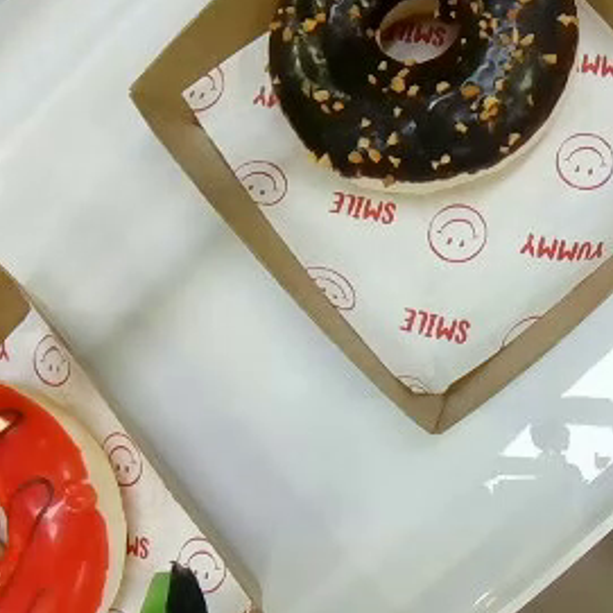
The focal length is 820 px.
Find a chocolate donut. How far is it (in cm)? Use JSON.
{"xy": [381, 118], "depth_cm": 22.0}
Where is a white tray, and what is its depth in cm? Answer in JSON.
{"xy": [392, 541], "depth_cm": 23.5}
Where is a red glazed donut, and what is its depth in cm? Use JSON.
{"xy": [19, 605], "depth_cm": 23.1}
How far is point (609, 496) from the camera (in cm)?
21.4
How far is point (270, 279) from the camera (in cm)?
25.6
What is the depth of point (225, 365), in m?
0.256
